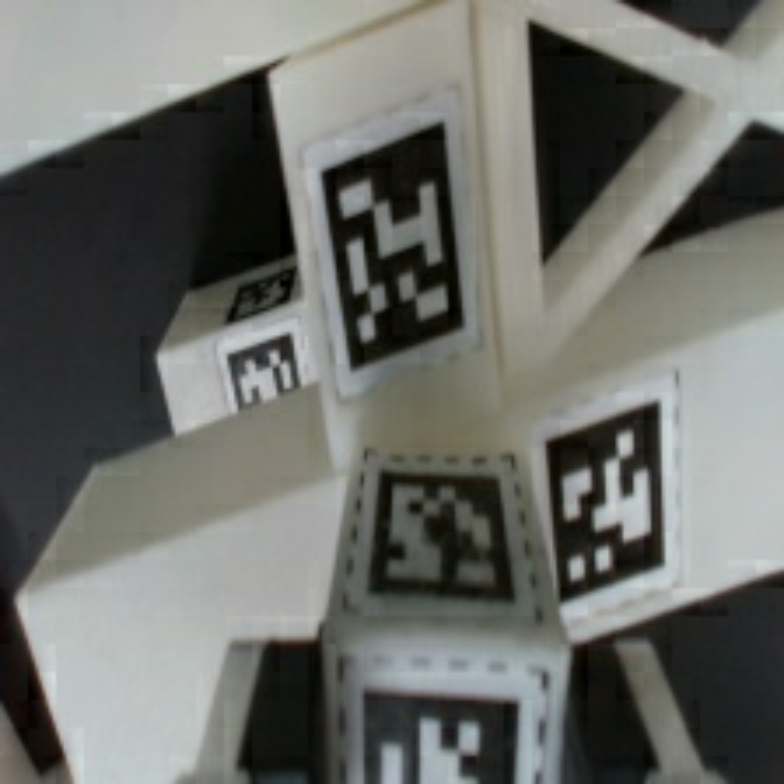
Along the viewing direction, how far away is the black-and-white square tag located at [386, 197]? 9.0 centimetres
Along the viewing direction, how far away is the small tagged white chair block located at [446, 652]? 6.5 centimetres
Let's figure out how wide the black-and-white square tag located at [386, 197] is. 2.4 centimetres
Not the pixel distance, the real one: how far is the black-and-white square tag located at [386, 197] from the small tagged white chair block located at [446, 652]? 4.3 centimetres
